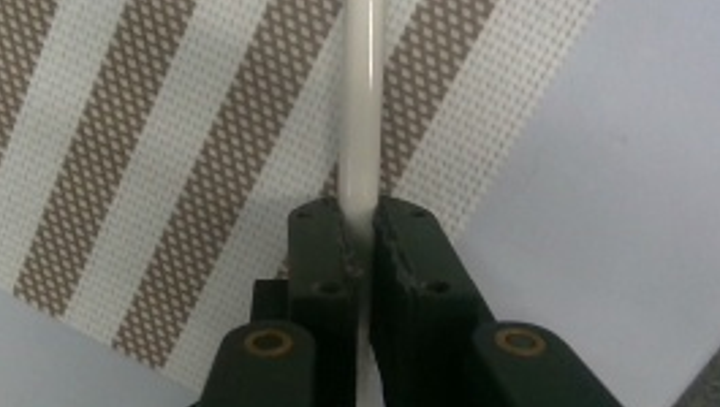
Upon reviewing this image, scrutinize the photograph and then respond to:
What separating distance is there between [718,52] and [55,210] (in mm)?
121

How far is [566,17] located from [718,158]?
3.6cm

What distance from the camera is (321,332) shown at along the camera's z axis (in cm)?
7.3

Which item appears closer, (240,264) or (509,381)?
(509,381)

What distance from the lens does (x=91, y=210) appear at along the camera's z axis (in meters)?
0.109

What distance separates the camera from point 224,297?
0.371ft

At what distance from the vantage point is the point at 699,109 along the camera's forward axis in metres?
0.106

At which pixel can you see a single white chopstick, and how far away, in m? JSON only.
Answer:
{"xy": [360, 63], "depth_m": 0.099}

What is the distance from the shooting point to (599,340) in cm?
11.5

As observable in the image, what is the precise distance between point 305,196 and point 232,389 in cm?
5.2

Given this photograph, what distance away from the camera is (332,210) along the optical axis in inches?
3.70

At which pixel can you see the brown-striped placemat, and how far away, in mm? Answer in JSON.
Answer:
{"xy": [66, 93], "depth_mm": 104}

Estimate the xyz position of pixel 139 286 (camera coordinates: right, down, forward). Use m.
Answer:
(-0.043, 0.016, 0.113)

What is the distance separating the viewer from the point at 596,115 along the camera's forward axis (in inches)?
4.16

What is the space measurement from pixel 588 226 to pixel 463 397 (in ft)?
0.160

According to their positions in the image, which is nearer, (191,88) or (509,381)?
(509,381)

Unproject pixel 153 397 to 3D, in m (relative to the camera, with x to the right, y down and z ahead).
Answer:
(-0.043, 0.041, 0.119)

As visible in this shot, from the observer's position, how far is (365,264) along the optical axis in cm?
9.2
